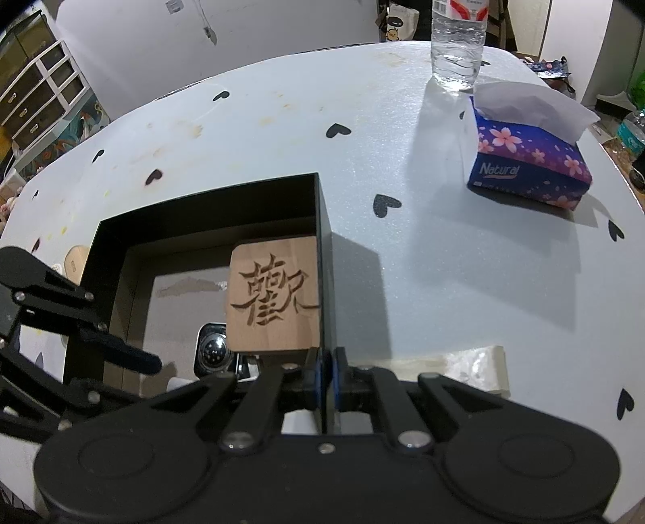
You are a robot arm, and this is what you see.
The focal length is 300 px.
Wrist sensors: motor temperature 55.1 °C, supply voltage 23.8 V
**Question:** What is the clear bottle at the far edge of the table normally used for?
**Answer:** Holding a drink, such as water

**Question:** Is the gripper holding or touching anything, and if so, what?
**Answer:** The gripper's jaws appear to be closed on the near wall of the black open box.

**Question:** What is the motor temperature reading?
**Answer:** 55.1 °C

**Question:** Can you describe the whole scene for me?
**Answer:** A black gripper reaches over a white table dotted with dark heart shapes. In front of it is an open black box with a square wooden piece carved with a character, and a floral tissue box and a clear bottle stand further back. Small drawers and other clutter can be seen beyond the table.

**Question:** The blue floral tissue box located at (527, 161) is how far from the spot located at (76, 262)? Tell me briefly.
**Answer:** Straight line: 0.44 metres.

